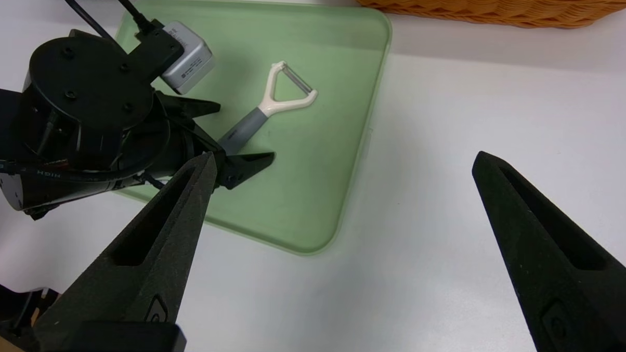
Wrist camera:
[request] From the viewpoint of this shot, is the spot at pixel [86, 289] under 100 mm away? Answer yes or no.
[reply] Yes.
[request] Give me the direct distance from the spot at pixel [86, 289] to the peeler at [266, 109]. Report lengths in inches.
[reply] 12.1 in.
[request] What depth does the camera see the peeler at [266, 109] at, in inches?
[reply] 14.1 in.
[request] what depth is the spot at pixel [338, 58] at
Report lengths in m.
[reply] 0.368 m.
